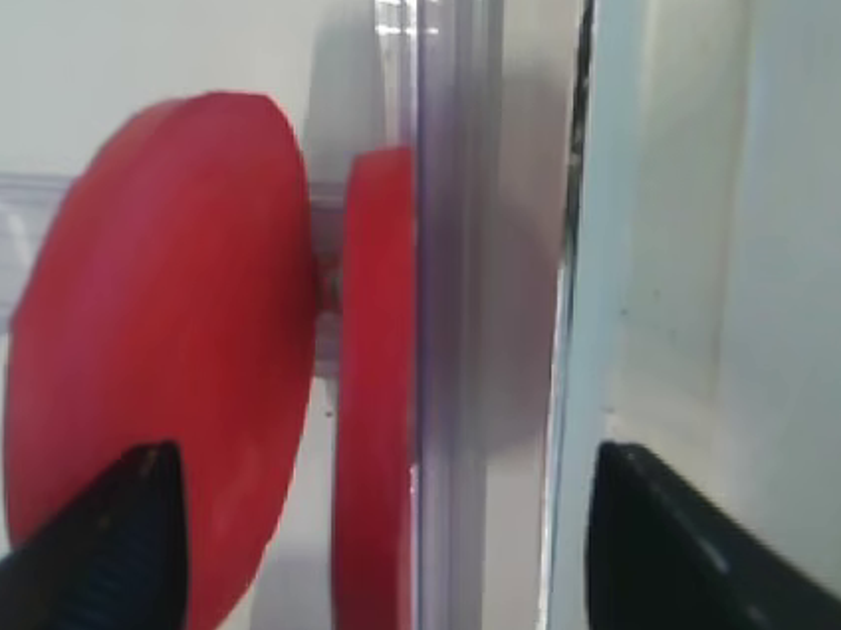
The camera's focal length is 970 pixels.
Operator: Poking the thin slice @ (375, 422) so it drifts away from the wider slice @ (167, 363): left or right side, as the camera sees it?
Robot: left
Operator: In a horizontally flipped copy of this photo, which side would the wider slice @ (167, 363) be on compared with the thin slice @ (375, 422), left or right?
Robot: right
